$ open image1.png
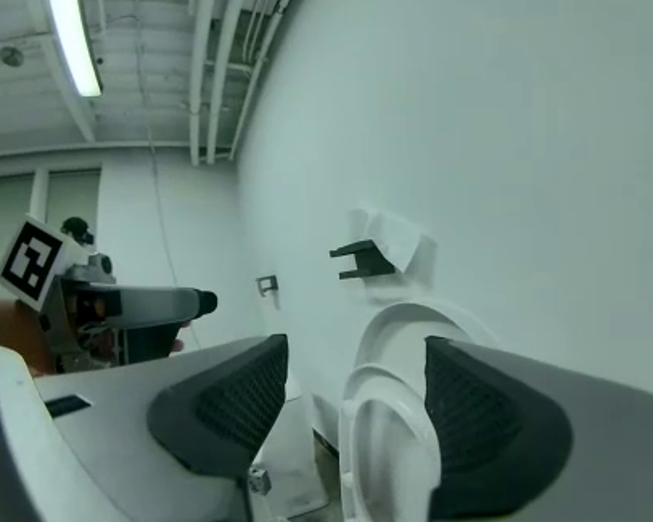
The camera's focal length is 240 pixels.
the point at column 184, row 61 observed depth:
4.9 ft
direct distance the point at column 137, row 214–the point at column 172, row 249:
1.8 ft
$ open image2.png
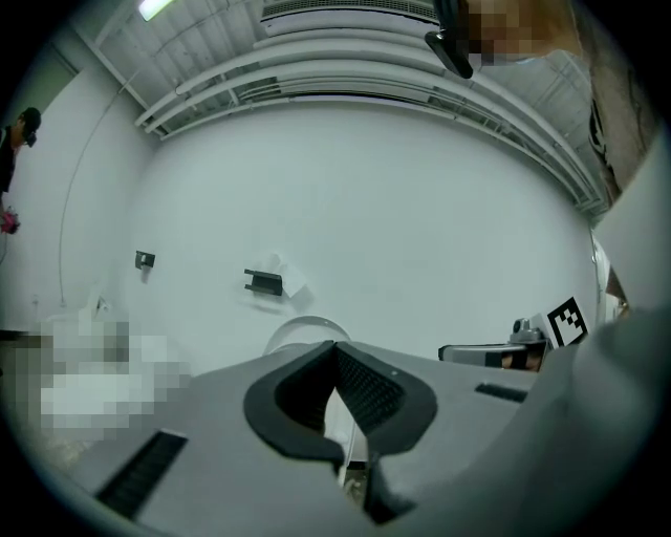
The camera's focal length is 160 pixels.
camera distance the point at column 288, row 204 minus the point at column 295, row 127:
-0.4 ft
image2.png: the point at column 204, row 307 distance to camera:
2.5 ft
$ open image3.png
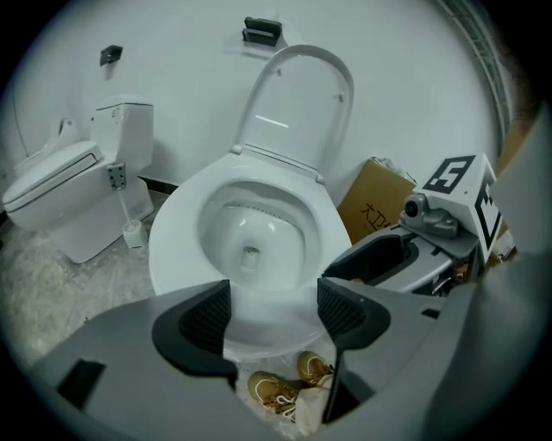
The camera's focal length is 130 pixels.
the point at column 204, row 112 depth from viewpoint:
1.8 ft
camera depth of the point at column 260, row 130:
1.4 ft
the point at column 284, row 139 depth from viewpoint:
1.5 ft
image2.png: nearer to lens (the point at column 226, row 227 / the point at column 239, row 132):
the point at column 226, row 227
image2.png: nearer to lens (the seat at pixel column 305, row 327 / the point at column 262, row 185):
the seat at pixel column 305, row 327
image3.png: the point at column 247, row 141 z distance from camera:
1.5 ft
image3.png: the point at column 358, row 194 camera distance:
2.4 ft
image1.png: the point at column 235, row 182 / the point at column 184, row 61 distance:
4.7 ft
